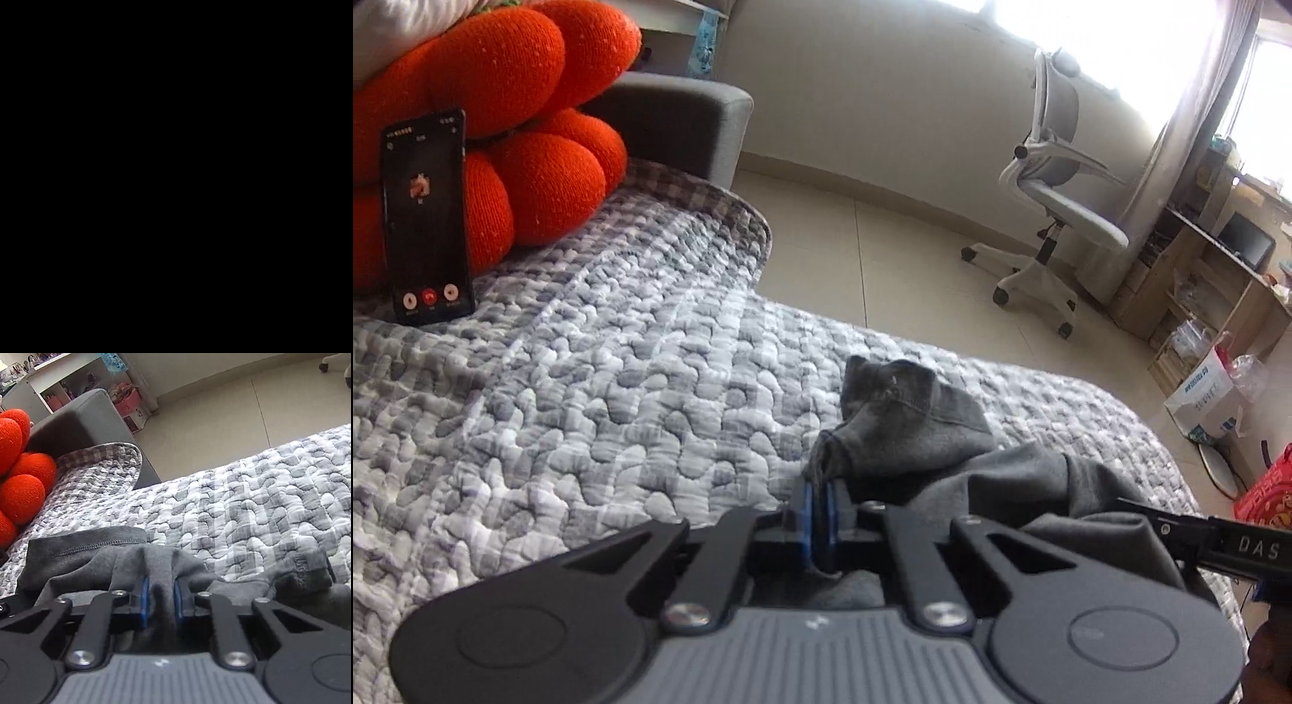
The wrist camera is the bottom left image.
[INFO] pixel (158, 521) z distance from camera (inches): 11.7
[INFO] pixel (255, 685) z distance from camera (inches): 1.9
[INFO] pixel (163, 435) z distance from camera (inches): 61.0
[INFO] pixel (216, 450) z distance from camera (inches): 45.6
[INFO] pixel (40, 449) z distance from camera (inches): 25.2
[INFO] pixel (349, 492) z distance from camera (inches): 7.6
